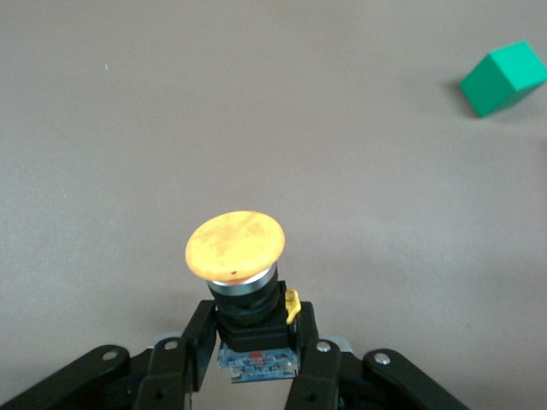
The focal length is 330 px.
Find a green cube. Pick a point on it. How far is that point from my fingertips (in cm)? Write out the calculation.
Where the fingertips would meet: pixel (255, 333), depth ≈ 16.4 cm
Green cube: pixel (511, 72), depth ≈ 32.0 cm
Ahead = object depth - fingertip depth = 32.0 - 16.4 = 15.6 cm
Right of the fingertips ≈ 24.0 cm
Down from the fingertips ≈ -19.5 cm
Total distance = √(ahead² + right² + down²) = √(15.6² + 24.0² + (-19.5)²) = 34.6 cm
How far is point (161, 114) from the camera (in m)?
0.317
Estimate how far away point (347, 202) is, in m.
0.311
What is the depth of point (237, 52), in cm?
35.0
